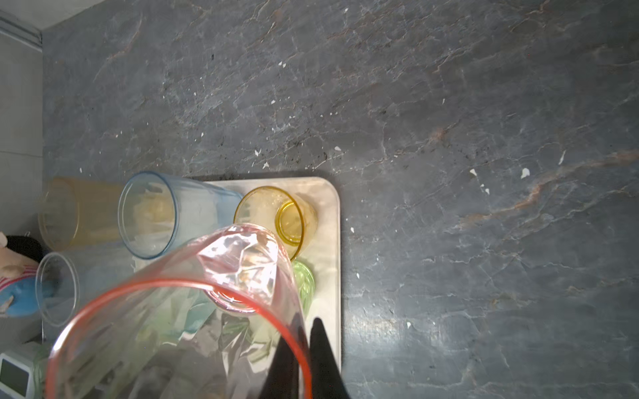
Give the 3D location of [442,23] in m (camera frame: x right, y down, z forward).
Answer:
(0.162, -0.198, 0.268)

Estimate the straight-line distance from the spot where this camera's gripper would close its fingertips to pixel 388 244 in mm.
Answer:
217

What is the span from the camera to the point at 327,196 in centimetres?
30.7

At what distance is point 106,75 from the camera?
0.46 metres

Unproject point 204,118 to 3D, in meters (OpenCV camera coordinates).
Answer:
(-0.175, -0.128, 0.379)

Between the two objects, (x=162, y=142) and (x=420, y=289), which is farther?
(x=162, y=142)

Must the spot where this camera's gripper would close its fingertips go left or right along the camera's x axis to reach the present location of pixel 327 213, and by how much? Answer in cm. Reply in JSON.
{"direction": "right", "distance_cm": 2.7}

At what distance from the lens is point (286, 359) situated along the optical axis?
72 mm

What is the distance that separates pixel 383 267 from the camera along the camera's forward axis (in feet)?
0.94

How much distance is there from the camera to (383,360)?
287 millimetres

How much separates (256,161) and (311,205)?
0.362 ft

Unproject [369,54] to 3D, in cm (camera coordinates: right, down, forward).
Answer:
(8.1, -17.9, 29.4)

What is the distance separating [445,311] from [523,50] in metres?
0.28

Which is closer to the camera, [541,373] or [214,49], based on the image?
[541,373]

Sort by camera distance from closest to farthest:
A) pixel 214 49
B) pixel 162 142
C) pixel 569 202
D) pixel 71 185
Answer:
pixel 569 202
pixel 71 185
pixel 214 49
pixel 162 142

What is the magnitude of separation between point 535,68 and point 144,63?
594 millimetres

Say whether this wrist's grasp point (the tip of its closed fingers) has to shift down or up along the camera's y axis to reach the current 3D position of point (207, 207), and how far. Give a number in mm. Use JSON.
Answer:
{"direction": "up", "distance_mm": 43}

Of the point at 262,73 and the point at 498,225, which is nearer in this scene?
the point at 498,225

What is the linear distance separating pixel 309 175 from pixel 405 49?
19.2 centimetres

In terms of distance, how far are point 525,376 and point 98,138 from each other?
2.524 ft

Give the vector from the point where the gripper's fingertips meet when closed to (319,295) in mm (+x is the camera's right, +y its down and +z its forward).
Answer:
(15, 73, 215)

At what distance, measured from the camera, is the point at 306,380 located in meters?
0.07

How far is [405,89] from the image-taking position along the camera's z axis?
0.28 meters

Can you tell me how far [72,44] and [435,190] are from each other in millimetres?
781

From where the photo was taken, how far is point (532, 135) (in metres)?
0.24

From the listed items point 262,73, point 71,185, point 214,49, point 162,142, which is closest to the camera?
point 71,185

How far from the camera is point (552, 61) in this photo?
0.24 meters
